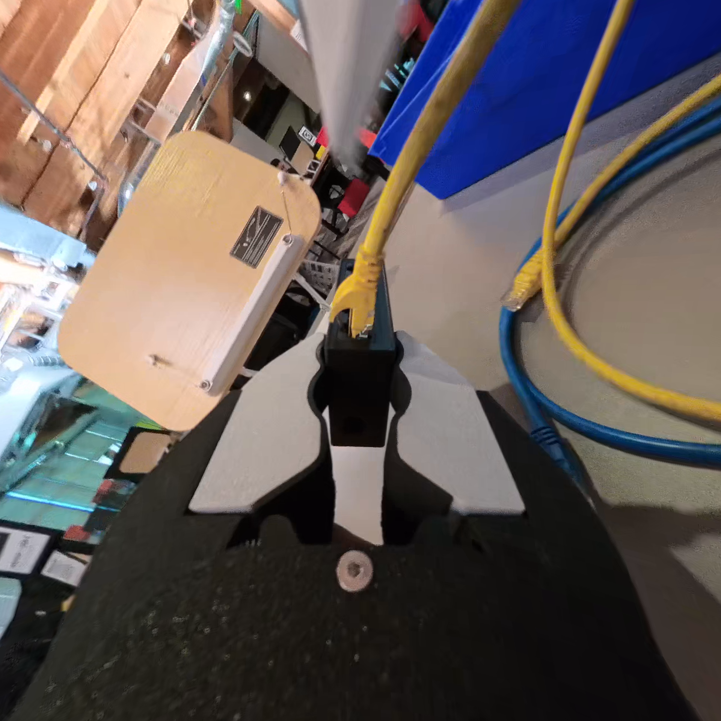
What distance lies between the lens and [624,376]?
0.402 ft

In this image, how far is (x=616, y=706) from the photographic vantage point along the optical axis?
0.037m

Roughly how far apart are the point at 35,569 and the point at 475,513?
1.182 meters

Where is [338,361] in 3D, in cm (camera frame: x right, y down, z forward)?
(-0.7, 0.0, 10.2)

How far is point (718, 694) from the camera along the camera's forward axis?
0.079 metres

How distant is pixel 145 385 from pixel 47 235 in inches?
158.97

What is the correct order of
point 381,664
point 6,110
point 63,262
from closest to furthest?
point 381,664, point 6,110, point 63,262

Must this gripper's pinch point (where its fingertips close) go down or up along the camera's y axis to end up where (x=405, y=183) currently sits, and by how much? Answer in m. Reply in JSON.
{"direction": "up", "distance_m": 0.035}

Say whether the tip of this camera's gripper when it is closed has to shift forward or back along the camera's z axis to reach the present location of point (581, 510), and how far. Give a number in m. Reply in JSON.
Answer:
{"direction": "back", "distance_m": 0.081}

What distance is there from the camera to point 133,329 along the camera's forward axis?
1.232 ft

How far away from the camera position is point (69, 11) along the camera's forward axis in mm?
2745

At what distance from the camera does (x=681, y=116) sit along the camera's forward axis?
15.0 cm

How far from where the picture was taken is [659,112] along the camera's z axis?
0.174m

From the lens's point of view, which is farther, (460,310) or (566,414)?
(460,310)

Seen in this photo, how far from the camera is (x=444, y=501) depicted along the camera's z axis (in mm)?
64

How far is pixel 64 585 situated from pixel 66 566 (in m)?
0.284

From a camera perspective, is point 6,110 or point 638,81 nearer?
point 638,81

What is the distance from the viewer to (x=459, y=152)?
0.945ft

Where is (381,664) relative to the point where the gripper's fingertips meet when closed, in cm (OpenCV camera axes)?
(0.4, 5.0, -10.3)

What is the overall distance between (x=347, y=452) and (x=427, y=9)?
2.961m

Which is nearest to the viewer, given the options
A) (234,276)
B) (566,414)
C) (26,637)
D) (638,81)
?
(566,414)

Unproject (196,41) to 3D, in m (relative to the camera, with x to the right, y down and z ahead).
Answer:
(-2.493, -4.841, 4.590)

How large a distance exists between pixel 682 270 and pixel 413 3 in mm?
3032

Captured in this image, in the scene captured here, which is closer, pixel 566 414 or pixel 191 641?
pixel 191 641

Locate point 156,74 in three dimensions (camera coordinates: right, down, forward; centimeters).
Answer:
(-299.4, -418.7, 442.9)

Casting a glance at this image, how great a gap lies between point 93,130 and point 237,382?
455.7 cm

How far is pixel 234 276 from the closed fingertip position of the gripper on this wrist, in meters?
0.288
